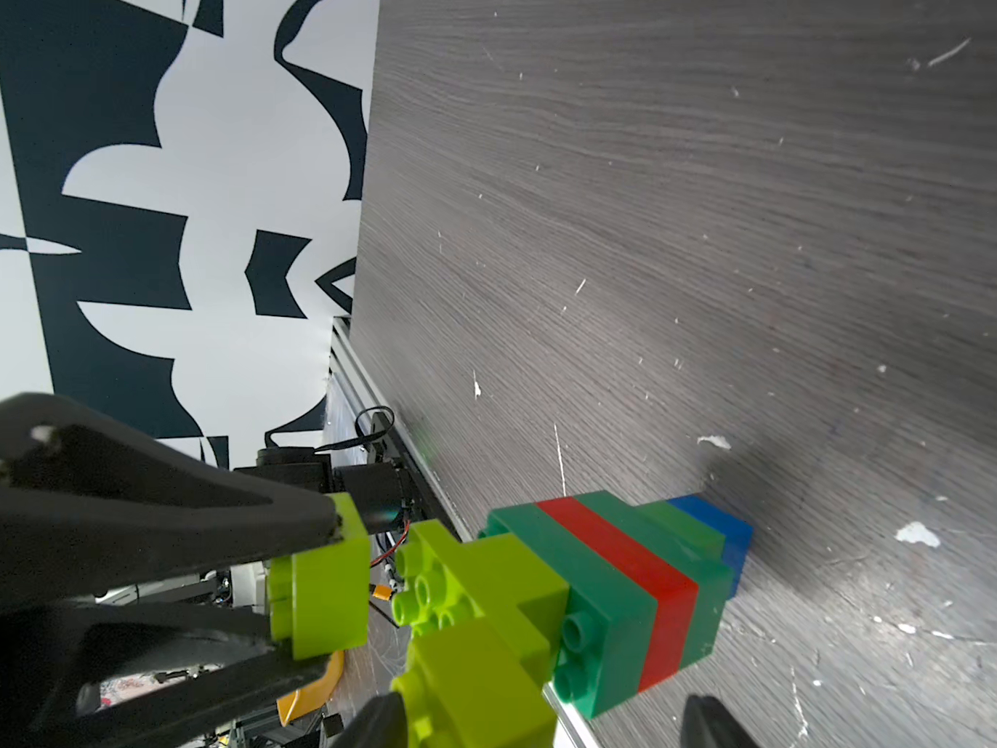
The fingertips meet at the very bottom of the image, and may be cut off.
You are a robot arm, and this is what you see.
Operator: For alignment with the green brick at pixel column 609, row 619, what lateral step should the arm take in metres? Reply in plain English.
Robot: Roughly 0.014 metres right for the green brick at pixel column 609, row 619.
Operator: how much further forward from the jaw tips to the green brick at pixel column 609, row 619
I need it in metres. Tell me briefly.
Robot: Around 0.038 metres forward.
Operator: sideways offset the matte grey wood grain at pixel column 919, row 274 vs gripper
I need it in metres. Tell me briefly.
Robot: Best guess: 0.110 metres right.
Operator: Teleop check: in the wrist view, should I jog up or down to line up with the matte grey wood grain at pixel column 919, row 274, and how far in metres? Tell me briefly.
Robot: Roughly 0.064 metres up.
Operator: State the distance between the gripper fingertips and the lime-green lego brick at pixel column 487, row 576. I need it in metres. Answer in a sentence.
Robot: The fingertips are 0.054 metres from the lime-green lego brick at pixel column 487, row 576.
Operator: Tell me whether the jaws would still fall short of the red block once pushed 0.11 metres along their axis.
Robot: no
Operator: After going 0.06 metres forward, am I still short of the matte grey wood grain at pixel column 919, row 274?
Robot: yes
